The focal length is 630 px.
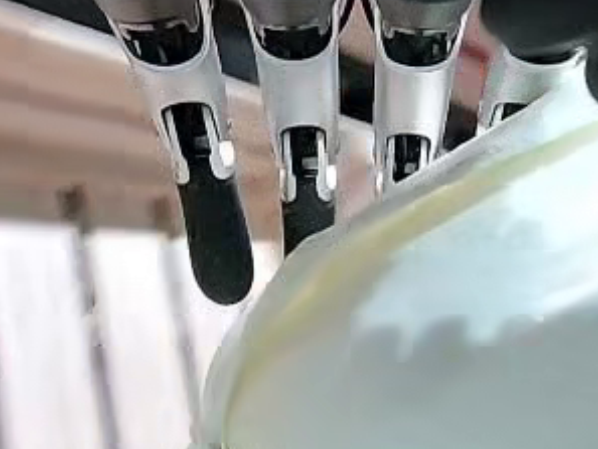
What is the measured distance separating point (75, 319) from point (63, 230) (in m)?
0.065

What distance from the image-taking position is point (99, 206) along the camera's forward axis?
20.22 inches

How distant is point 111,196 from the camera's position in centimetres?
52.4

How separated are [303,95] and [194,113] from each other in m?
0.023

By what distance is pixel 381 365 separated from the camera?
0.105 m

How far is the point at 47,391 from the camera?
0.440 m

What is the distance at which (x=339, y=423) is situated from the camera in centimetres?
10.4

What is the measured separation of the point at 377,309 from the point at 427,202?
21mm

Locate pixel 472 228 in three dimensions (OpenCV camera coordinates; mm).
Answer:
(30, 1, 110)

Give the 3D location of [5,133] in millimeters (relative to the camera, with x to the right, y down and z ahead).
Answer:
(-200, -59, 477)

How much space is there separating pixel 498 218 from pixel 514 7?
49 millimetres

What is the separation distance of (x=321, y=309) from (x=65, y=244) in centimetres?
40.9

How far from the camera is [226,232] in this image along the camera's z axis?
0.144 metres

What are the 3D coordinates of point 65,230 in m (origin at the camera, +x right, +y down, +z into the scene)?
(-0.168, 0.007, 0.486)

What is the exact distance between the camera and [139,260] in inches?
20.47

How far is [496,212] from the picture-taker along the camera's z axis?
0.363 ft

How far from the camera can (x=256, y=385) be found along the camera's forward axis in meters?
0.112

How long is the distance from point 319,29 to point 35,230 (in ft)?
1.300
